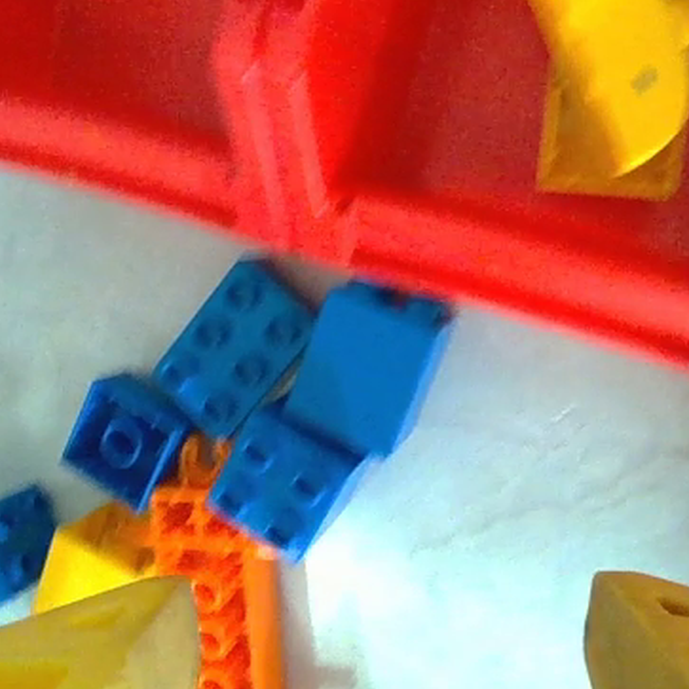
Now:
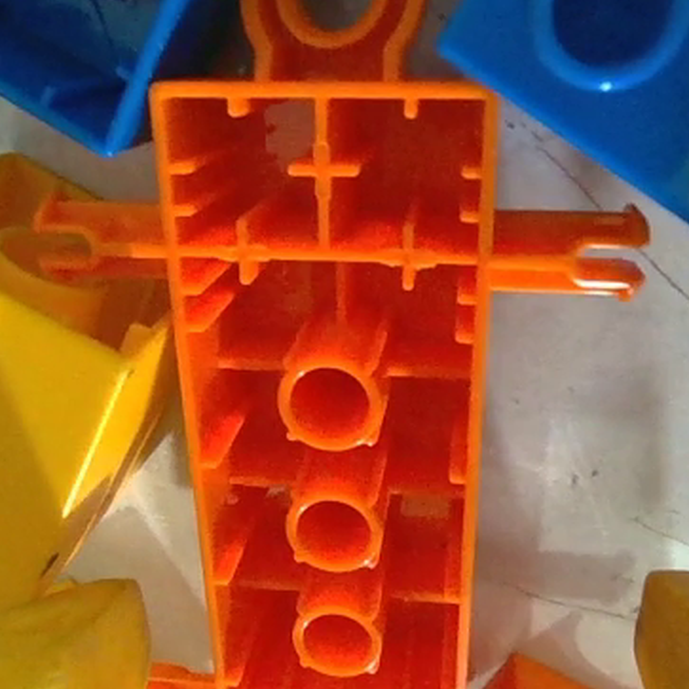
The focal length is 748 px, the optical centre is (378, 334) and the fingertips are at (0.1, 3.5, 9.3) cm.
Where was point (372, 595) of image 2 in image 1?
[223, 670]
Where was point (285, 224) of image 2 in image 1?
[187, 534]
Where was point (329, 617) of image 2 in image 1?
[208, 680]
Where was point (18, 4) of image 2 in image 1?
[117, 471]
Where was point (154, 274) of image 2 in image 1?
[151, 550]
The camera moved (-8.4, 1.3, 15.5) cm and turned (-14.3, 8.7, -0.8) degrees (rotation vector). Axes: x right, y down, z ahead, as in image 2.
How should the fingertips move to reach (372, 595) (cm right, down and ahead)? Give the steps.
In image 1: (223, 670)
Lens distortion: small
Corrected for the turn = (223, 670) rotated by (14.3, -8.7, 0.8) degrees = (113, 471)
Parallax in x = 113 - 372 = -259 px
Pixels from centre = 113 - 378 = -265 px
Depth = (focal length * move right - pixels from centre * move ahead) / parallax = (748 * (-8.4) - (-265) * 15.5) / (-259) = (-6283.2 - (-4107.5)) / (-259) = -2175.7 / (-259) = 8.4 cm
Right of the camera = (x - centre x) * depth / focal length = (372 - 378) * 8.4 / 748 = -0.1 cm
Down from the camera = (y - centre y) * depth / focal length = (595 - 334) * 8.4 / 748 = 2.9 cm
Offset = (right, down, depth) - fingertips = (-0.1, 2.9, 8.4) - (0.1, 3.5, 9.3) = (-0.2, -0.6, -0.9) cm
Would the fingertips close on that exact spot? yes
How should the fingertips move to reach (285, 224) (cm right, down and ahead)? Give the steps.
In image 1: (187, 534)
Lens distortion: small
Corrected for the turn = (187, 534) rotated by (14.3, -8.7, 0.8) degrees = (67, 344)
Parallax in x = 67 - 285 = -218 px
Pixels from centre = 67 - 378 = -311 px
Depth = (focal length * move right - pixels from centre * move ahead) / parallax = (748 * (-8.4) - (-311) * 15.5) / (-218) = (-6283.2 - (-4820.5)) / (-218) = -1462.7 / (-218) = 6.7 cm
Right of the camera = (x - centre x) * depth / focal length = (285 - 378) * 6.7 / 748 = -0.8 cm
Down from the camera = (y - centre y) * depth / focal length = (224 - 334) * 6.7 / 748 = -1.0 cm
Offset = (right, down, depth) - fingertips = (-0.8, -1.0, 6.7) - (0.1, 3.5, 9.3) = (-0.9, -4.5, -2.6) cm
Would the fingertips close on that exact spot? no
